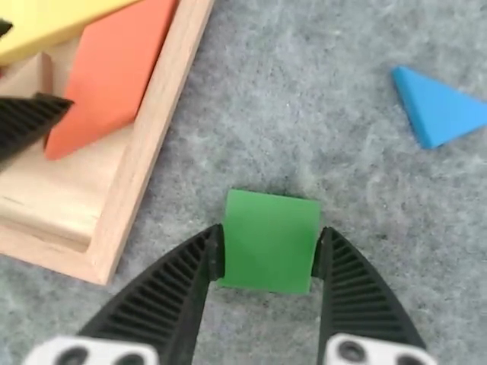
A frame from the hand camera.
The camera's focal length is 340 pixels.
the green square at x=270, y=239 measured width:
3.4 centimetres
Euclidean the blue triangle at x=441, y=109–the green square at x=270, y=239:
8.4 centimetres
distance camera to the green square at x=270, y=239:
12.9 centimetres
